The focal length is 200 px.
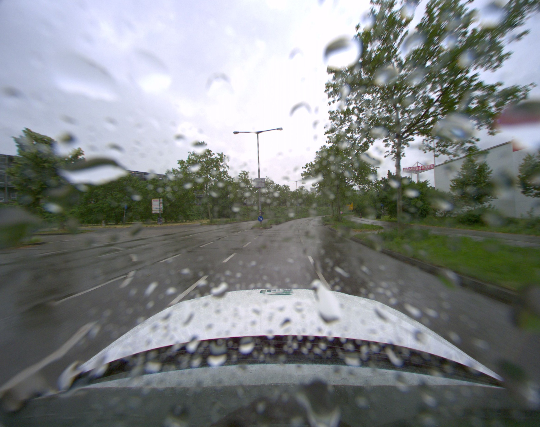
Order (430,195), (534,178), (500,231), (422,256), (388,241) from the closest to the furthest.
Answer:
(422,256) → (388,241) → (500,231) → (534,178) → (430,195)

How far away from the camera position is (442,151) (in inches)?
428

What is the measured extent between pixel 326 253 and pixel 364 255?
1.30 meters

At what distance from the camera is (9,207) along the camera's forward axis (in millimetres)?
42962

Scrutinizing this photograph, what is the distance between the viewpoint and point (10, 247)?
10160 millimetres

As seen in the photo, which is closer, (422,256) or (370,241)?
(422,256)

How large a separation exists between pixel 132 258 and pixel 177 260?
2016 mm

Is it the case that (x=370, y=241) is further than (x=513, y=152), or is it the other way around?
(x=513, y=152)

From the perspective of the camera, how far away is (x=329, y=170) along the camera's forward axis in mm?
22834

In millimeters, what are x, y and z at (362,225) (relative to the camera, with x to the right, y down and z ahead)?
(7650, 1151, 17383)

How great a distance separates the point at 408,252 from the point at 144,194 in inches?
1459

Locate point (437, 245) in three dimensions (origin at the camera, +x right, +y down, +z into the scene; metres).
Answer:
(5.20, 1.04, 6.40)

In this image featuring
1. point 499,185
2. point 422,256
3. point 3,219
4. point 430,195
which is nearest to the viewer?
point 422,256

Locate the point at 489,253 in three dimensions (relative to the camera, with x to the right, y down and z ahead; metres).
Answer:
(6.29, 1.19, 5.88)

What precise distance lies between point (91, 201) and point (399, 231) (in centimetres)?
4812

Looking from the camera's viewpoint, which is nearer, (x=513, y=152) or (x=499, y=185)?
(x=513, y=152)

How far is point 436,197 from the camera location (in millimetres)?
20921

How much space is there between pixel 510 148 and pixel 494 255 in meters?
29.4

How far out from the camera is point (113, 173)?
125ft

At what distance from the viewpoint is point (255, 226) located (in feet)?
68.3

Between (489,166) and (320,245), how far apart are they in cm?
2701

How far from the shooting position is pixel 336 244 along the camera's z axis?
31.8 feet

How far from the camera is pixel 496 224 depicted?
12.6m
